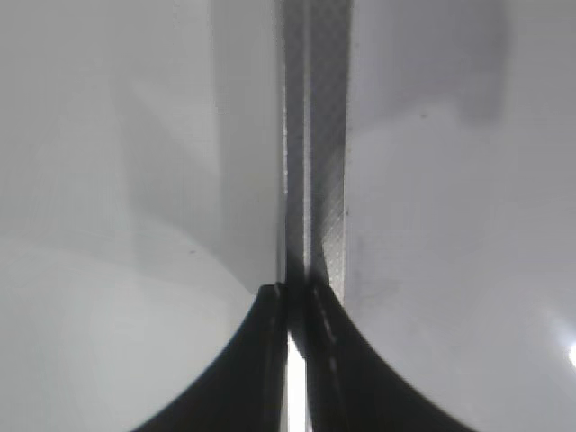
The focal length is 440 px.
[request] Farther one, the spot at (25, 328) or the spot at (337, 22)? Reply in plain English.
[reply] It's the spot at (25, 328).
